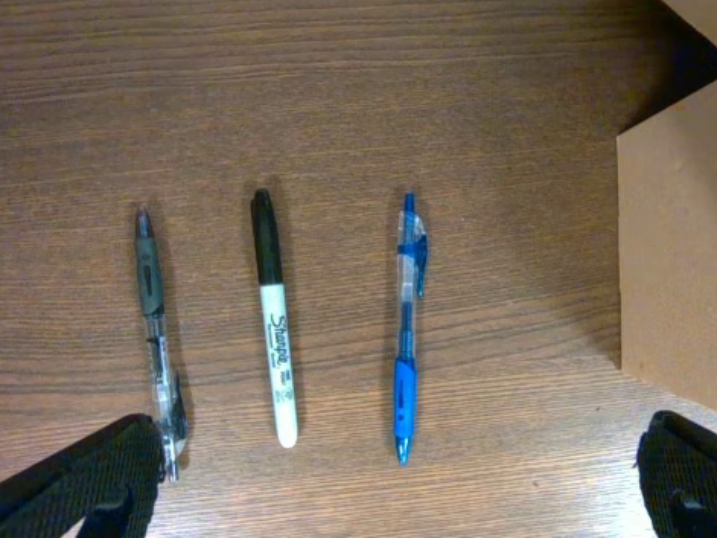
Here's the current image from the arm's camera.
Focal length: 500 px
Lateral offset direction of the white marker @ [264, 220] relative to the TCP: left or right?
left
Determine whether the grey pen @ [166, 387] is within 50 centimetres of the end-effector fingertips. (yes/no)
yes
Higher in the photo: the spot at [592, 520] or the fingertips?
the fingertips
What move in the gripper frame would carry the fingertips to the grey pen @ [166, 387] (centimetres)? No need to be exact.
13 left, 10 down and 13 forward
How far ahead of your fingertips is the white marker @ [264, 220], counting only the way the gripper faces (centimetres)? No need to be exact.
17
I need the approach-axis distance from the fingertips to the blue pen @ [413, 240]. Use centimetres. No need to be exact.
17
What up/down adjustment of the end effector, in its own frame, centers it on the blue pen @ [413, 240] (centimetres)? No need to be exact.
3 down
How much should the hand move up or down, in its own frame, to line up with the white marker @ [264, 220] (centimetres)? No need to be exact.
2 down
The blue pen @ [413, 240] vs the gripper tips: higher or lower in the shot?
higher
